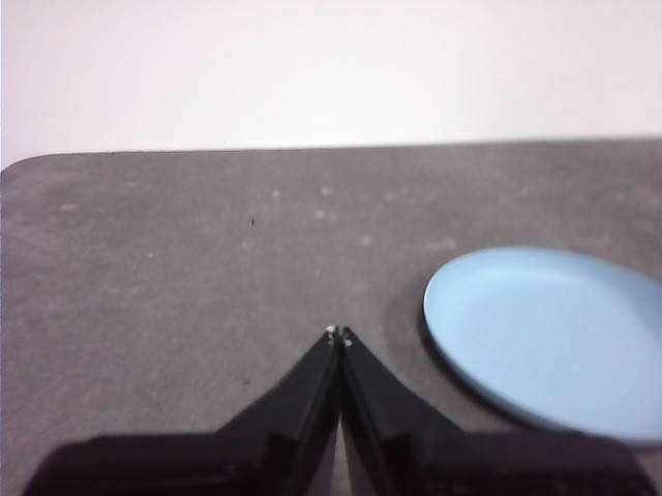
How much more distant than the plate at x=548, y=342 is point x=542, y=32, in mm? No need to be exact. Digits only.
402

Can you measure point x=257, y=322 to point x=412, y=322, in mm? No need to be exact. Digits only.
119

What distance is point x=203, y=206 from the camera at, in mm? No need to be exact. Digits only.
549

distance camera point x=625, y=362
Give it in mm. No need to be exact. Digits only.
325

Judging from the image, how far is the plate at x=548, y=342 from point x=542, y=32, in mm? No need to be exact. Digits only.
598

